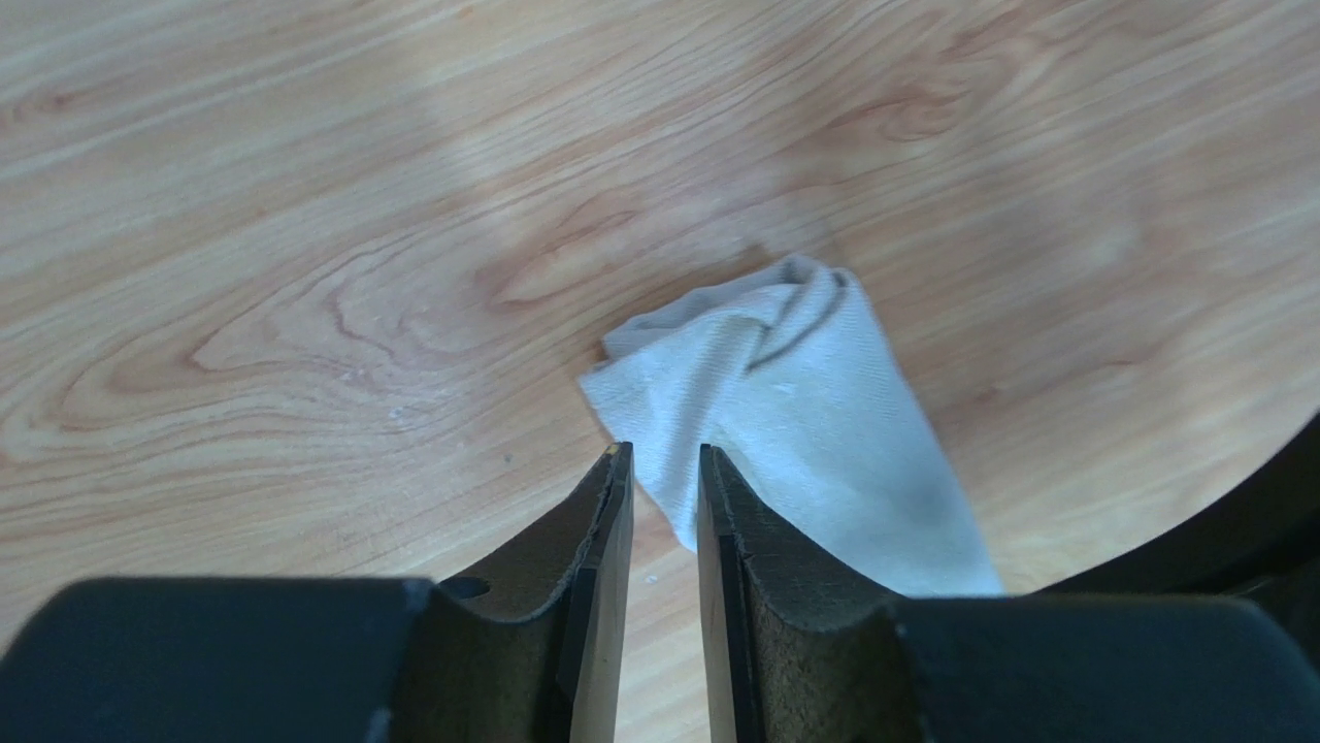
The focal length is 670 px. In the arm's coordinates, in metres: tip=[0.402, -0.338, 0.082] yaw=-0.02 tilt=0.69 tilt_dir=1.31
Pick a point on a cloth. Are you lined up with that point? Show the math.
Cloth: at (749, 369)
Where the gripper would land if lowered straight down: (631, 403)
Error right in the image ≈ 0.036 m
Error up in the image ≈ 0.010 m
Image right, in the arm's axes = (cos(yaw), sin(yaw)) = (cos(-0.02), sin(-0.02)) = (1.000, -0.020)
Image up, in the arm's axes = (-sin(yaw), cos(yaw)) = (0.020, 1.000)
Move = error right × image right + error up × image up = 0.036 × (1.000, -0.020) + 0.010 × (0.020, 1.000) = (0.036, 0.009) m
Target = tip + move = (0.402, -0.338) + (0.036, 0.009) = (0.438, -0.329) m
Distance to move = √(0.036² + 0.009²) = 0.037 m
Lined up (within 0.02 m)? 0.037 ≥ 0.02, so no
